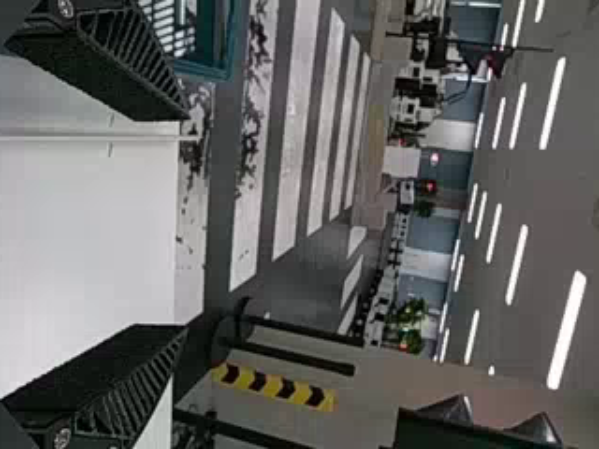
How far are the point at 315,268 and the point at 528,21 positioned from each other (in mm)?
7057

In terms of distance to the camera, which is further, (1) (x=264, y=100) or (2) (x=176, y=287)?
(1) (x=264, y=100)

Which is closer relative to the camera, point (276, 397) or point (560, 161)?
point (276, 397)

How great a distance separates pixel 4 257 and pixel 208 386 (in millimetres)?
2448

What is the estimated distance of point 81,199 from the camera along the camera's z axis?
0.486m

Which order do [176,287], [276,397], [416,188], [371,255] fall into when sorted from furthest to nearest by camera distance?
[416,188] → [371,255] → [276,397] → [176,287]

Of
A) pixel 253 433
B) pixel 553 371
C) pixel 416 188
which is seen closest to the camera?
pixel 253 433

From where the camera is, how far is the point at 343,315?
768.9 centimetres

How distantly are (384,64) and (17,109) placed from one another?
6.841 metres

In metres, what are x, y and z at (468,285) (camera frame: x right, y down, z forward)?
(4.275, 1.538, 9.917)

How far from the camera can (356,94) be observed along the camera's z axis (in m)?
5.387

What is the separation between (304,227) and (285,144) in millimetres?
1115

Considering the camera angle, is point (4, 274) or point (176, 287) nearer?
point (4, 274)

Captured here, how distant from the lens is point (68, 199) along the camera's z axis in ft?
1.536

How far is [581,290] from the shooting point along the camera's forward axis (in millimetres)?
3533

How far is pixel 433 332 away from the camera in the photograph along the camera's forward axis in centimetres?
1320.3

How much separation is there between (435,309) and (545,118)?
9.335 meters

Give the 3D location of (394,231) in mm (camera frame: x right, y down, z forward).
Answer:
(3385, 234, 14263)

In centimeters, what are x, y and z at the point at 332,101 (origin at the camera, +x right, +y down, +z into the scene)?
(35.6, -130.7, 429.9)

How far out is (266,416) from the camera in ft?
8.502

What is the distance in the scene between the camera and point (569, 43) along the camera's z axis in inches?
199.39

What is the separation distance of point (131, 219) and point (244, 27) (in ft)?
6.430

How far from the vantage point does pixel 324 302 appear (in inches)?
227.59
